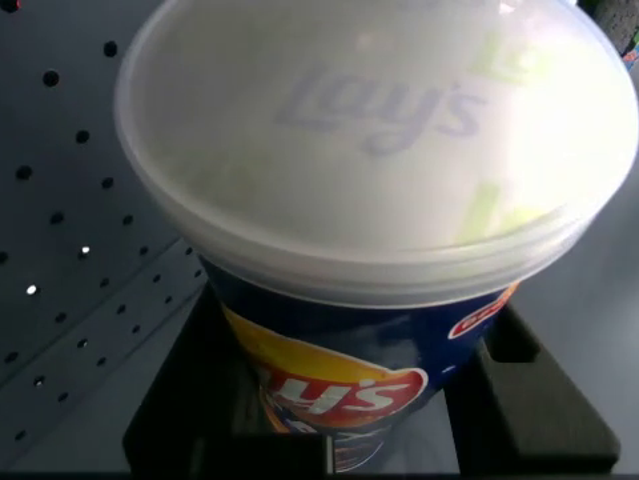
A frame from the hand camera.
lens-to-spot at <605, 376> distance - 24 centimeters
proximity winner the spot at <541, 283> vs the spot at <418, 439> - the spot at <418, 439>
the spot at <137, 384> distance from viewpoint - 26 centimeters
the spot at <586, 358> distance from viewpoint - 25 centimeters
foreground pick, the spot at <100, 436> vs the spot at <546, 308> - the spot at <100, 436>
